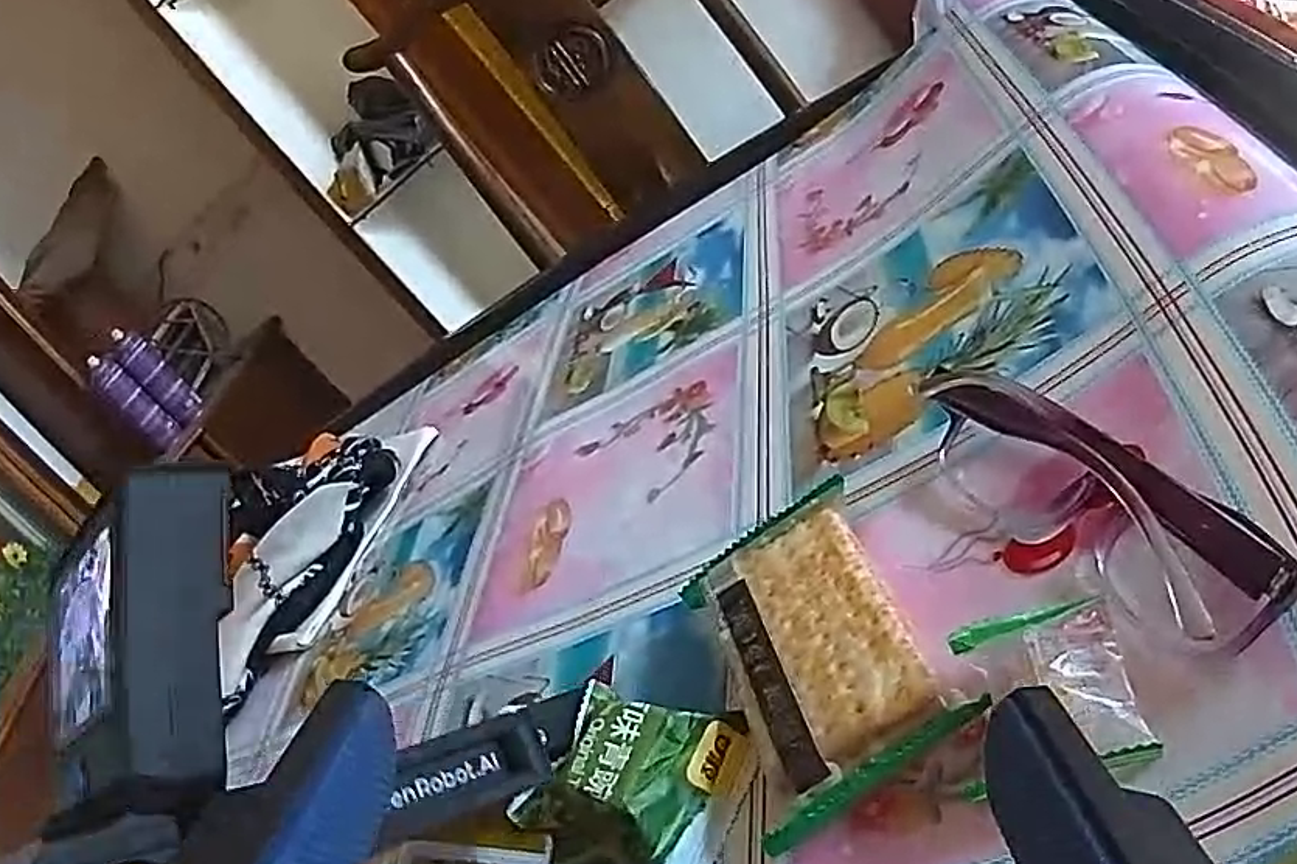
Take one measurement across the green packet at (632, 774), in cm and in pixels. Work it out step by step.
Real size ≈ 4.6 cm
Opposite edges: (573, 748), (732, 819)
Size in pixels = √((732 - 573)² + (819 - 748)²) = 174 px
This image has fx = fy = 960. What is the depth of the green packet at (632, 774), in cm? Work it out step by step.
Distance from the camera = focal length × real size / size in pixels = 960 × 4.6 / 174 = 25.4 cm
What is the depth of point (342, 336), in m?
1.826
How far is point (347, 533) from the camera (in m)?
0.525
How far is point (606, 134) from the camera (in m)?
1.094
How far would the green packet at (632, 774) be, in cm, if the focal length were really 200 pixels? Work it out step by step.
Distance from the camera = focal length × real size / size in pixels = 200 × 4.6 / 174 = 5.3 cm
